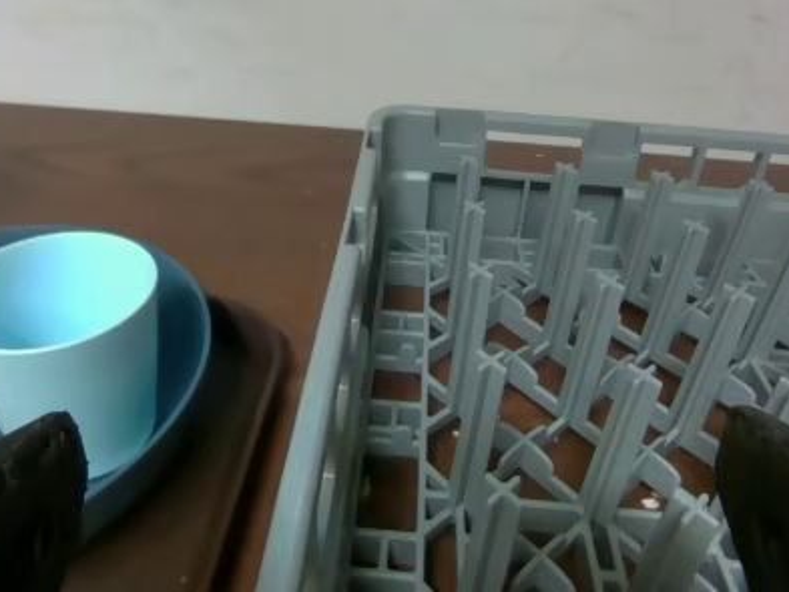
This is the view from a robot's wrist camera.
(1) How far past the fingertips, in the pointing direction, is the brown tray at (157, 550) in cm? A rough figure will do. Answer in a sentence.
Solution: Along where the gripper points, the separation between its tips and the brown tray is 10 centimeters.
(2) How far past the fingertips, in the pointing direction, is the light blue cup in cm? A rough figure will do. Answer in a sentence.
Solution: Along where the gripper points, the separation between its tips and the light blue cup is 17 centimeters.
(3) Where do I need to move, side to side and up and down, to be pointing at the brown tray in cm? A rough figure will do. Answer in a sentence.
Solution: The alignment correction needed for the brown tray in the end effector's frame is 9 centimeters to the left and 14 centimeters down.
(4) Is the light blue cup found on the right side of the jaws from the camera's view? Write 1 for yes and 0 for no.
Solution: 0
